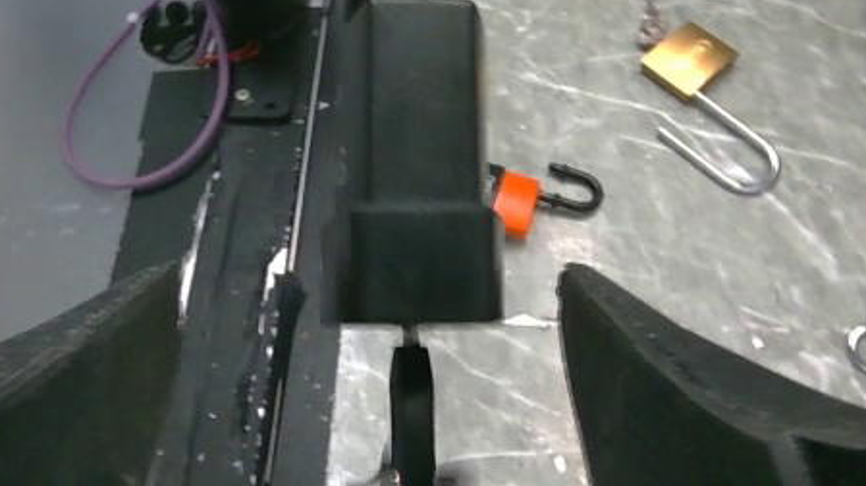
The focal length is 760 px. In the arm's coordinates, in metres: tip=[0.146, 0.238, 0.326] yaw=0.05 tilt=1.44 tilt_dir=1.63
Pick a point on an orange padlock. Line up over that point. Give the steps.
Orange padlock: pixel (517, 193)
Going straight down, the gripper lands at: (368, 283)
Offset right in the picture ≈ 0.062 m
Offset up in the picture ≈ 0.197 m
Picture right, in the arm's axes = (cos(yaw), sin(yaw)) = (cos(0.05), sin(0.05)) = (0.999, 0.050)
Picture up, in the arm's axes = (-sin(yaw), cos(yaw)) = (-0.050, 0.999)
Move = offset right × picture right + offset up × picture up = 0.062 × (0.999, 0.050) + 0.197 × (-0.050, 0.999) = (0.052, 0.200) m
Goal = tip + move = (0.146, 0.238) + (0.052, 0.200) = (0.198, 0.438) m
Length of the move = √(0.052² + 0.200²) = 0.207 m
Lined up before the move (within 0.02 m)? 0.207 ≥ 0.02, so no
